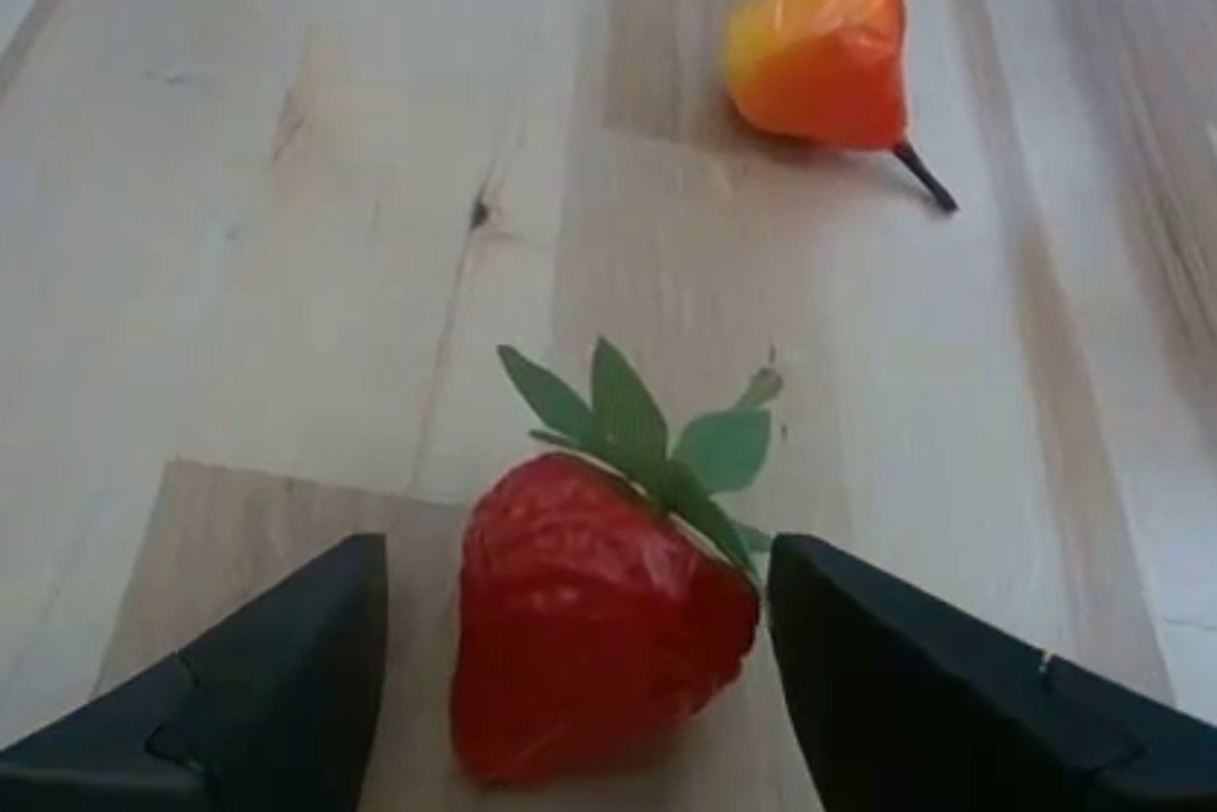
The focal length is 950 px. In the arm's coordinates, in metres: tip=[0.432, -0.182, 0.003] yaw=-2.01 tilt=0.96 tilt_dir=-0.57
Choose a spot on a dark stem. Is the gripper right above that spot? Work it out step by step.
Dark stem: pixel (926, 176)
Going straight down, the gripper lands at: (595, 577)
Gap right in the image ≈ 0.063 m
Gap up in the image ≈ 0.079 m
Image right, in the arm's axes = (cos(yaw), sin(yaw)) = (cos(-2.01), sin(-2.01)) = (-0.425, -0.905)
Image up, in the arm's axes = (-sin(yaw), cos(yaw)) = (0.905, -0.425)
Move = gap right × image right + gap up × image up = 0.063 × (-0.425, -0.905) + 0.079 × (0.905, -0.425) = (0.045, -0.091) m
Goal = tip + move = (0.432, -0.182) + (0.045, -0.091) = (0.477, -0.273) m
Length of the move = √(0.045² + (-0.091)²) = 0.102 m
Lined up (within 0.02 m)? 0.102 ≥ 0.02, so no
